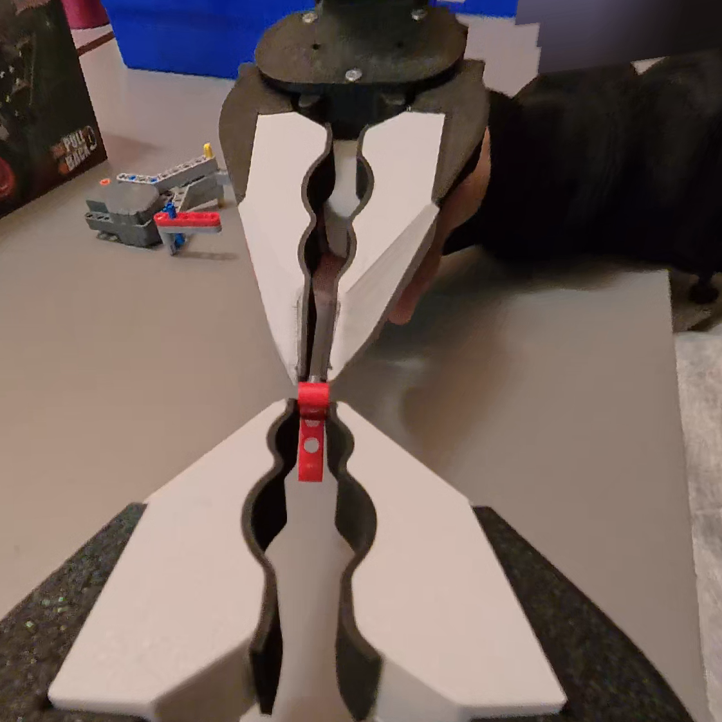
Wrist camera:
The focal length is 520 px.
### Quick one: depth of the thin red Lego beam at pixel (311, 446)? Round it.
around 14 centimetres

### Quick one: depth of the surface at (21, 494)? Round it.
around 20 centimetres

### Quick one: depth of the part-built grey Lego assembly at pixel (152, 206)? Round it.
around 33 centimetres

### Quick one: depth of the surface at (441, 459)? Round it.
around 22 centimetres

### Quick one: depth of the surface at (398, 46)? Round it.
around 21 centimetres

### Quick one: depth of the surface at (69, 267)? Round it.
around 32 centimetres

